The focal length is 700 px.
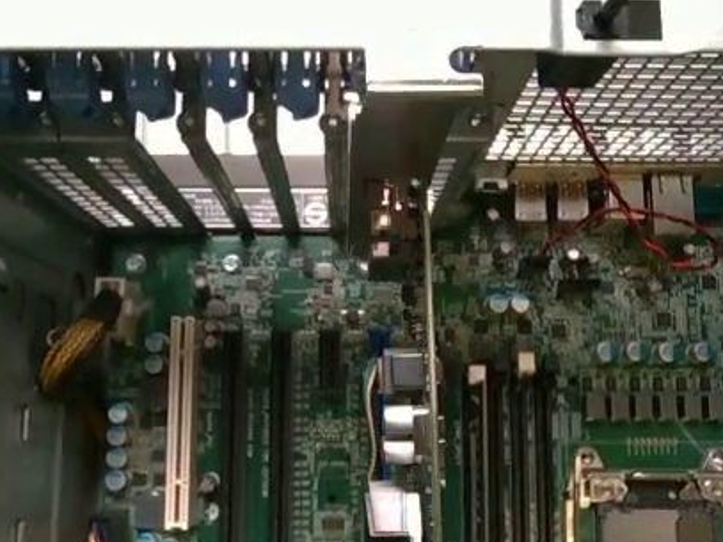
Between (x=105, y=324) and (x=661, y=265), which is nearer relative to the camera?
(x=105, y=324)

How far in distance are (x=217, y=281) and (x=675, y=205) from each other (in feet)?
0.628

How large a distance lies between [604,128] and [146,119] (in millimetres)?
153

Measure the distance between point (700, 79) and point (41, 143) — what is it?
193mm

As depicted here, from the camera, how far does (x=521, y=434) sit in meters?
0.289

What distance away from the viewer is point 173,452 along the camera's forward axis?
0.276 meters

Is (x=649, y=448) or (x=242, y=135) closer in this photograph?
(x=242, y=135)

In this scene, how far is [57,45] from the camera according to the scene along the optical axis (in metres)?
0.160

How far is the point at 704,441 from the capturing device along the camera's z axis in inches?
11.53

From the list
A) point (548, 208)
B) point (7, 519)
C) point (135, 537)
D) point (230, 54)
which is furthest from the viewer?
point (548, 208)

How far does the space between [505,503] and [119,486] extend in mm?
158

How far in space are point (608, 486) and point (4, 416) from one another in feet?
0.756

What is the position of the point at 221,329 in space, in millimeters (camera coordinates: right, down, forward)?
(-59, 25, 294)

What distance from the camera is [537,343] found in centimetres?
30.0

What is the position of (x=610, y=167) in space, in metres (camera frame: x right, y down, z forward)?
(0.099, -0.041, 0.283)

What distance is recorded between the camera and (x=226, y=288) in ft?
0.990

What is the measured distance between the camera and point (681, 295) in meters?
0.306

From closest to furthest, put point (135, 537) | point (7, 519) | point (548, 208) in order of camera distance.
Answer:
point (7, 519)
point (135, 537)
point (548, 208)

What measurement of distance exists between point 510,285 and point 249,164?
134 mm

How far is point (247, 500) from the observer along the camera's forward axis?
28.4 centimetres

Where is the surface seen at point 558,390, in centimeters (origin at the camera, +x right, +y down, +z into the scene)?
(8.4, 5.1, 29.6)

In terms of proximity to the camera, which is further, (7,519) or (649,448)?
(649,448)

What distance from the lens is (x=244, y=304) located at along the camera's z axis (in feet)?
0.986
